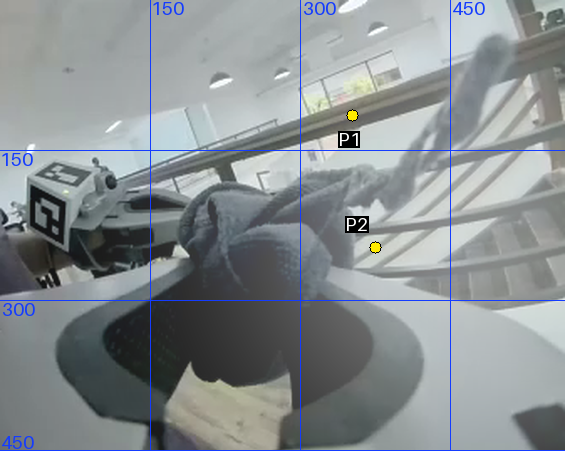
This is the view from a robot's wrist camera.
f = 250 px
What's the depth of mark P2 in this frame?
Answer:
254 centimetres.
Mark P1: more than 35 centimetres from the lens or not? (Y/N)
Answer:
Y
